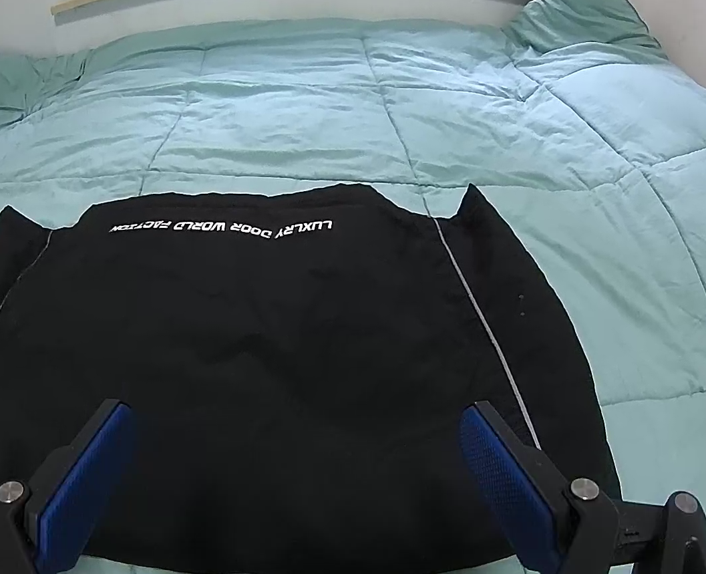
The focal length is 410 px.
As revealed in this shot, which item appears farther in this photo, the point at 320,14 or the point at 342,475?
the point at 320,14

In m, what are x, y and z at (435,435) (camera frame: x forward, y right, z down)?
(0.292, 0.064, 0.110)

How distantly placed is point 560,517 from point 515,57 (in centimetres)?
110.4

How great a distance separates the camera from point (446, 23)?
1036mm

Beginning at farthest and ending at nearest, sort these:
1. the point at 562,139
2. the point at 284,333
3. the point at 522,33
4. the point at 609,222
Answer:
the point at 522,33
the point at 562,139
the point at 609,222
the point at 284,333

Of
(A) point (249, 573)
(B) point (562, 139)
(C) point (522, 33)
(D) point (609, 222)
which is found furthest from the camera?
(C) point (522, 33)

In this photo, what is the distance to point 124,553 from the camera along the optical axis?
8.54 inches

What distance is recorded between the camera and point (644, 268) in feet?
1.61

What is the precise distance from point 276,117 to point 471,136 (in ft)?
1.18

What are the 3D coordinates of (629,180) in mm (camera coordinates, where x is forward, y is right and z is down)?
(552, 463, -171)

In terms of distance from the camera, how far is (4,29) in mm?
768

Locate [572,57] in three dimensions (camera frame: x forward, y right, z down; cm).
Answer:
(77.2, 54.6, -53.6)

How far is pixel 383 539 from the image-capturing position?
0.24 m

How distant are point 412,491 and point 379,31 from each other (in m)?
1.12

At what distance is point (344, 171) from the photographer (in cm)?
58.8

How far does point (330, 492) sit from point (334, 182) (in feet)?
1.39

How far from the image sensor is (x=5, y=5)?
0.71 metres

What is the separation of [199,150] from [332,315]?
41.9 cm

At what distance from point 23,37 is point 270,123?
1.04 metres

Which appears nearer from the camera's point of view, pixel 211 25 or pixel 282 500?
pixel 282 500

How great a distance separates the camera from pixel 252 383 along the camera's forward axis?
309 millimetres

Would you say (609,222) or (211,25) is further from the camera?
(211,25)

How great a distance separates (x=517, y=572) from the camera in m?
0.24
